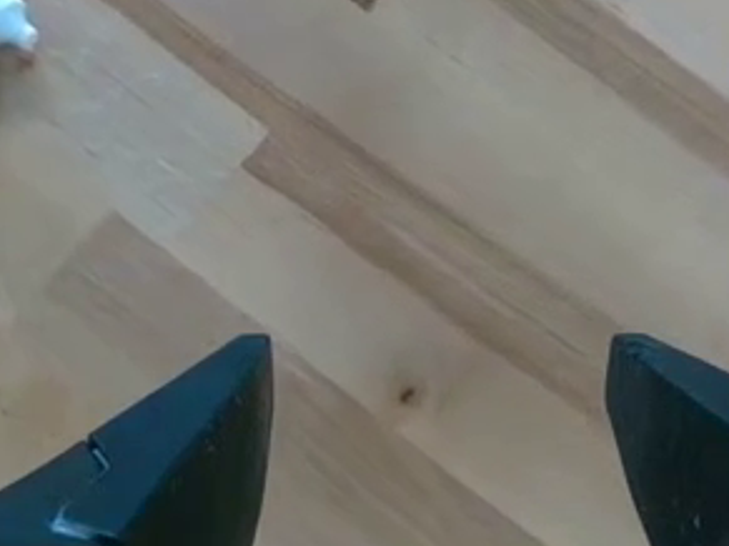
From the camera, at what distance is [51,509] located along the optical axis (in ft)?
0.209

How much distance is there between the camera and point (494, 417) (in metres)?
0.219

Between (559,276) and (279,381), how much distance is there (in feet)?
0.266

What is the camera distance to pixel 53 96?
225 mm

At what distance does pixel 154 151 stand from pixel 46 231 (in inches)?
1.41

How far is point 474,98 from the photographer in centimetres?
22.7

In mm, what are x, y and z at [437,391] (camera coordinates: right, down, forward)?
(20, 32, 219)

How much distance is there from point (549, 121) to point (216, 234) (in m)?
0.098

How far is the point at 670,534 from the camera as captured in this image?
0.089 metres

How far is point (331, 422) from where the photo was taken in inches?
8.58

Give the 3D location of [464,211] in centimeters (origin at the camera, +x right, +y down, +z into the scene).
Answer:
(2.8, -1.7, 22.4)

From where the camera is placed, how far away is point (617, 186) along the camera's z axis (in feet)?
0.740

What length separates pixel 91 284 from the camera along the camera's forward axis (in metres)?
0.220

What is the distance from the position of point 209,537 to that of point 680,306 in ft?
0.577

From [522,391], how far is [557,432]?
1.4 cm

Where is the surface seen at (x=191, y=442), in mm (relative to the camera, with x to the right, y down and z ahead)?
(-16, 15, 75)

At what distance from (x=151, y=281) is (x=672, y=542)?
162mm

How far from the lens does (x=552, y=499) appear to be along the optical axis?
21.7 cm
